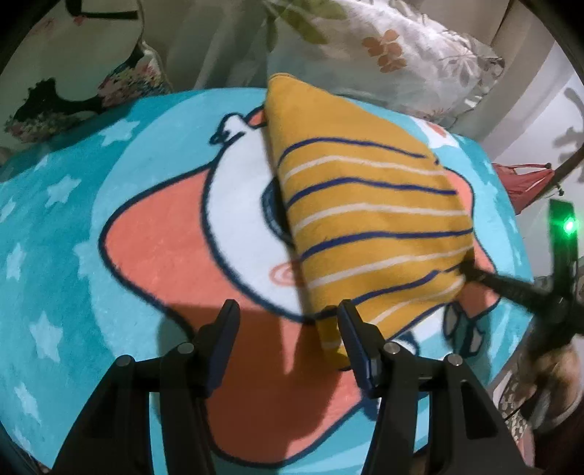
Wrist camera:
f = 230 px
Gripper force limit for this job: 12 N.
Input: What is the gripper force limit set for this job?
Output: The gripper force limit is 12 N.
Input: How far away from the viewer does the small mustard-yellow garment at (365, 219) sit (inches)?
Output: roughly 5.7 in
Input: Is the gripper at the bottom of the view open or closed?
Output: It is open.
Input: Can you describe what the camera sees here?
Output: A mustard-yellow piece of clothing with dark blue and white stripes lies on a teal cloth printed with stars and a large cartoon figure. Black gripper fingers reach in from the bottom, and another dark gripper-like device with a green light is at the right edge. Patterned fabric or cushions sit along the top.
Input: Please tell me the depth of the point at (478, 198) as seen from the camera. Give it in inches.
Output: roughly 12.0 in
